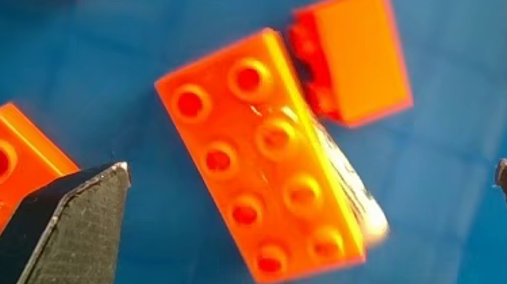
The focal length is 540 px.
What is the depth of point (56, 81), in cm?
12.7
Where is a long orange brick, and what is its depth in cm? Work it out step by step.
Pixel: (264, 154)
Edges: (213, 53), (319, 272)
Size in the image = √((319 - 213)² + (272 - 53)²) = 243 px
Real size ≈ 6.1 cm
Depth = focal length × real size / size in the image = 540 × 6.1 / 243 = 13.6 cm
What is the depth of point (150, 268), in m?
0.142
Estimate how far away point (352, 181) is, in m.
0.141
